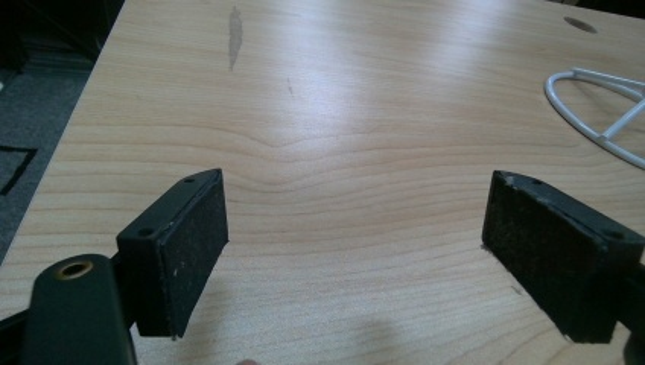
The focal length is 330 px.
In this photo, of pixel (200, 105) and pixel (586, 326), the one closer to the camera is pixel (586, 326).
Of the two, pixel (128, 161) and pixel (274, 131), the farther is pixel (274, 131).
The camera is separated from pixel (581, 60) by 35.2cm.
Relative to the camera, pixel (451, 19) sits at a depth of 35.3cm.
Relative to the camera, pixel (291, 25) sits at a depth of 26.3cm.
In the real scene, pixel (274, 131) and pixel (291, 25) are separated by 13.3cm, point to point.
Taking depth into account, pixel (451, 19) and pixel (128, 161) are 35.0cm apart.
